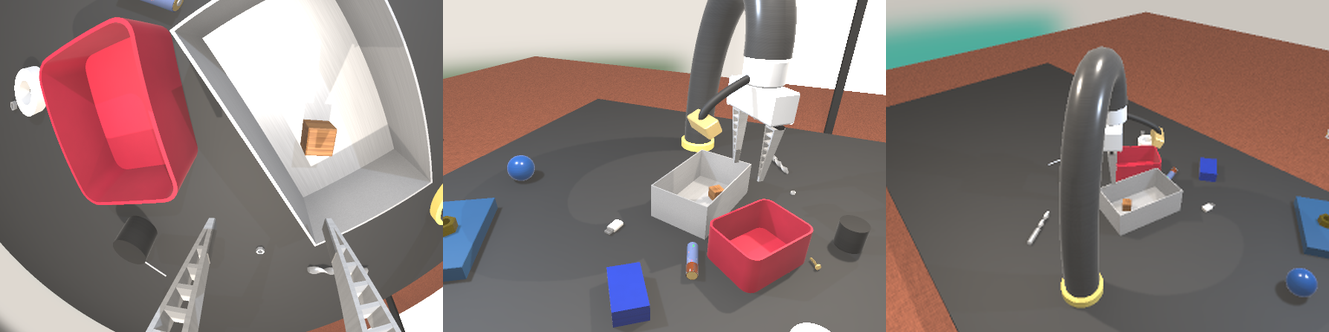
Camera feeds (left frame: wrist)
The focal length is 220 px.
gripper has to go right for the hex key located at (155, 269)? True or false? False.
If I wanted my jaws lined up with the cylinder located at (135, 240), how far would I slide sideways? Left by 15.0 cm.
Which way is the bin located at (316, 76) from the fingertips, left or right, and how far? Right by 4.0 cm.
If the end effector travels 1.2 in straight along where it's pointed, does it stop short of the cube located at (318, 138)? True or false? True.
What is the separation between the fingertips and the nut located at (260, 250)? 15.5 cm.
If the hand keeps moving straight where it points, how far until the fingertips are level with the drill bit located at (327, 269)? 7.3 cm.
